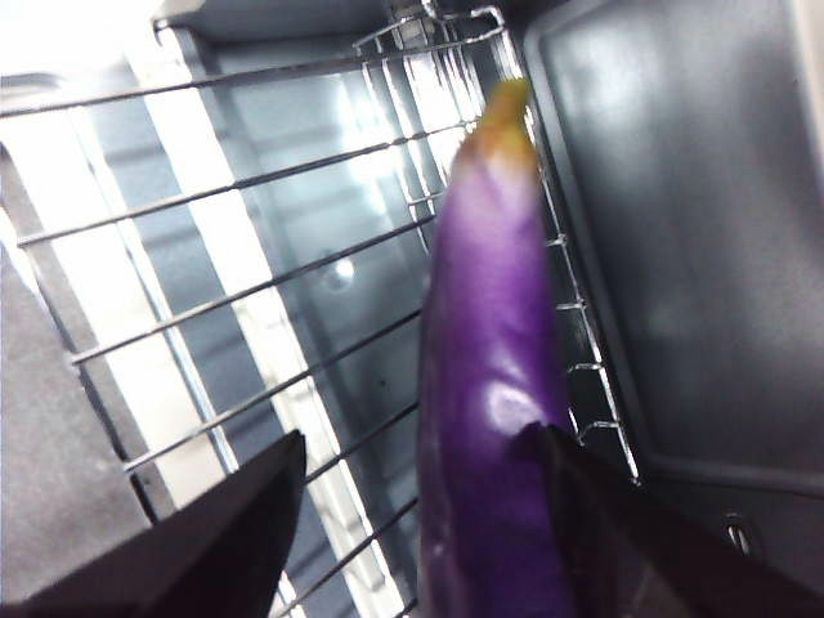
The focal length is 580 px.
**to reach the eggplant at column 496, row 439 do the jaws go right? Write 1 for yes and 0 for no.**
1

